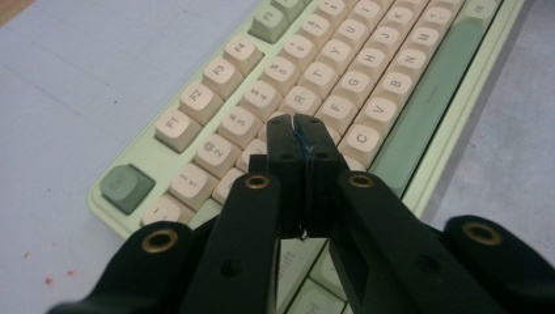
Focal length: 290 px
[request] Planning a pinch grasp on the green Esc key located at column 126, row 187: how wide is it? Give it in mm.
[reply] 20 millimetres.
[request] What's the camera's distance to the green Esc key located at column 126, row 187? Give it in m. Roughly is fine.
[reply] 0.13 metres.
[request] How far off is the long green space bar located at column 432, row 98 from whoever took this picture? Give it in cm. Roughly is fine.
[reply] 14 centimetres.
